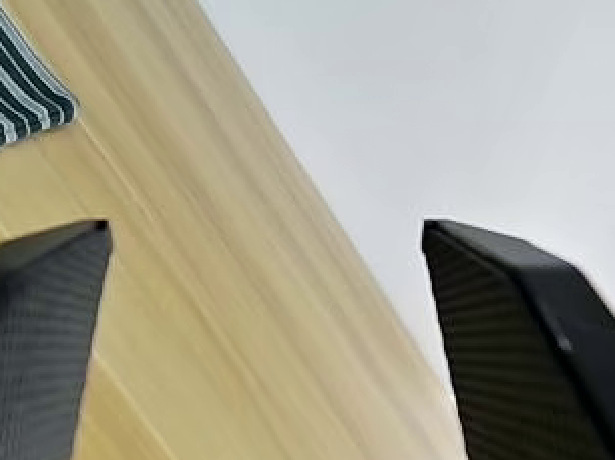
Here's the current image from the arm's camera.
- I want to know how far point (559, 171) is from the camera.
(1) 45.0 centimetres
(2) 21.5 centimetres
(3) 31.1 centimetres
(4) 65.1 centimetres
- 4
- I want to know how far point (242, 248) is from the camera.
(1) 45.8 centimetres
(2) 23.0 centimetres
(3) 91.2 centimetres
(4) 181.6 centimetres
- 1
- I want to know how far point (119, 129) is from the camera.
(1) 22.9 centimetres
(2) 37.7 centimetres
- 2
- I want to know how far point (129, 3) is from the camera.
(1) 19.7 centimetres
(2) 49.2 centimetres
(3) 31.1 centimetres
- 2
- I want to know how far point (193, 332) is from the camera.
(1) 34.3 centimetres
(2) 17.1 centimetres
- 1
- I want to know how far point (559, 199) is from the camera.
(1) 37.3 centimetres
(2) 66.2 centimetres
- 2
